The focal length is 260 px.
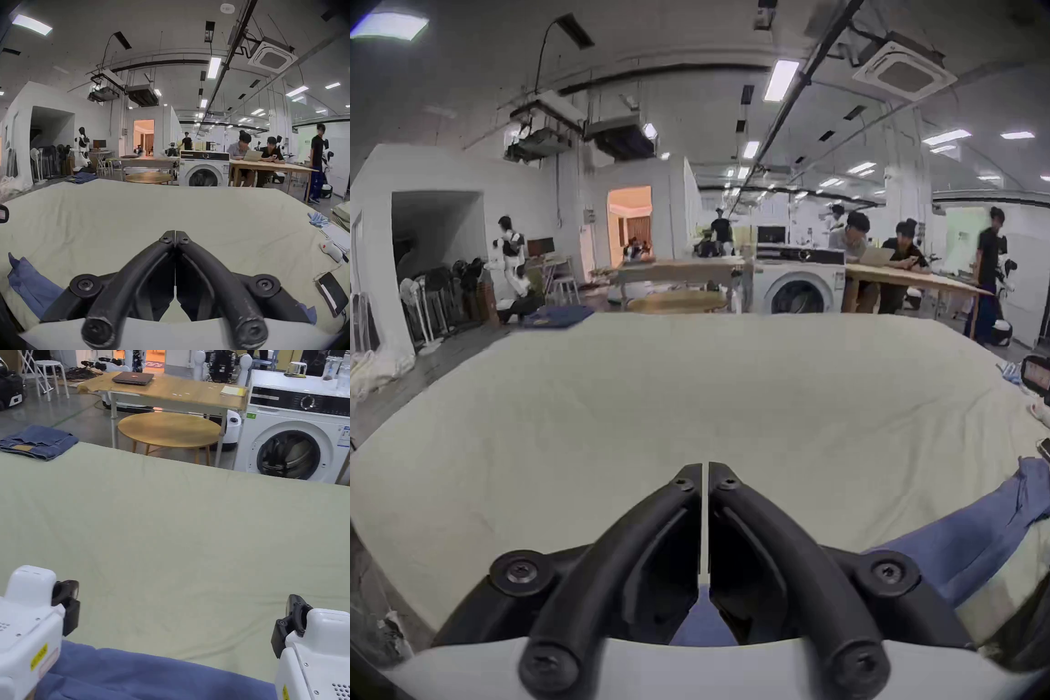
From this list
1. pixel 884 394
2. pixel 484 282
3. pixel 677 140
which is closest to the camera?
pixel 884 394

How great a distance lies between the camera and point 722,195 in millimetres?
7057

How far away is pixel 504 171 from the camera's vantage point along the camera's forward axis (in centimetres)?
321.6

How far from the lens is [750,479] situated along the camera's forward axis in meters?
0.298

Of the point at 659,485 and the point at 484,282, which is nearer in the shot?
the point at 659,485

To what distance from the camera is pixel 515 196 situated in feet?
12.132

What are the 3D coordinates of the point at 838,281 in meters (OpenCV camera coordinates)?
(0.845, -0.424, 1.404)

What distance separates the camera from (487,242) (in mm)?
3241

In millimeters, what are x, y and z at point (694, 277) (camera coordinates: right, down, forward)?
(-32, -454, 1568)

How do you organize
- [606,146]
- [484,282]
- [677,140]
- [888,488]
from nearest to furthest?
[888,488], [484,282], [606,146], [677,140]

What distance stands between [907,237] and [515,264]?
4.590 m

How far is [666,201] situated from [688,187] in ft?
2.714

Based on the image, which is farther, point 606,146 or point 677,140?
point 677,140

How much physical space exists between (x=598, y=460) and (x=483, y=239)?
5.054 meters

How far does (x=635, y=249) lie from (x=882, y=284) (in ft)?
10.034

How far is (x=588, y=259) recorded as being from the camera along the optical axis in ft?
18.305

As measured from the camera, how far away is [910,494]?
0.233m

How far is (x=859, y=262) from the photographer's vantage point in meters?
1.804

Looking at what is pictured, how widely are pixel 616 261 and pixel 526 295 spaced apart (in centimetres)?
349.0

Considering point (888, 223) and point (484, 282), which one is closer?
point (484, 282)

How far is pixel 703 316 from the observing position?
1010mm

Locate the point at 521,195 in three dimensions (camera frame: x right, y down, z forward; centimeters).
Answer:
(-362.7, -313.5, 385.5)

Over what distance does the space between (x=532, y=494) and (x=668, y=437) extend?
8.45 inches
